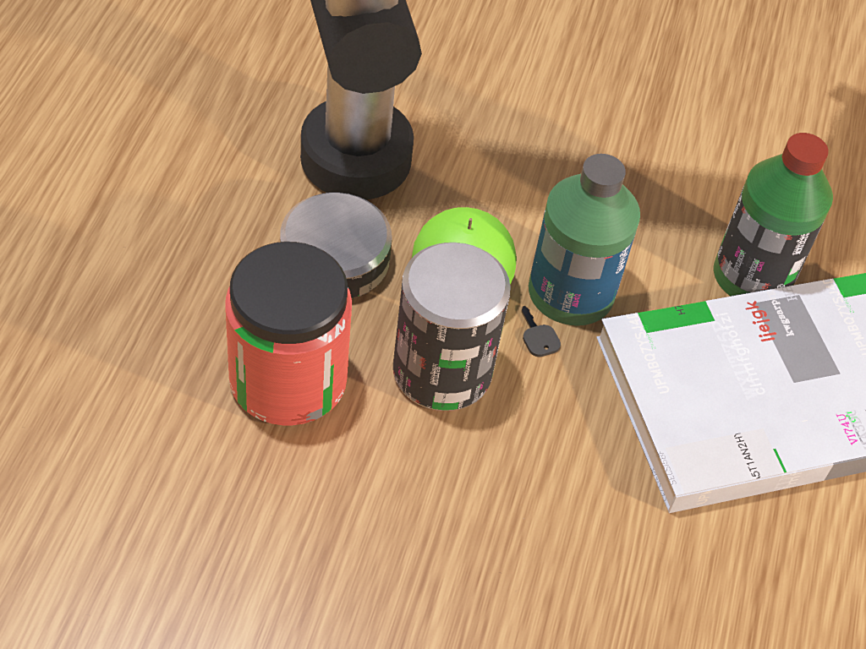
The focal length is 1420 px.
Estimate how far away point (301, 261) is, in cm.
96.0
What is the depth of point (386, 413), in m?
1.029
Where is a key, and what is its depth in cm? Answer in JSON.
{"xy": [539, 336], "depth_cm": 107.8}
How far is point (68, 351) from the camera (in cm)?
103.7
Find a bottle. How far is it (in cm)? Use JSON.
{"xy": [775, 219], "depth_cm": 103.9}
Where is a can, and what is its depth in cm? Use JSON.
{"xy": [449, 325], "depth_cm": 94.8}
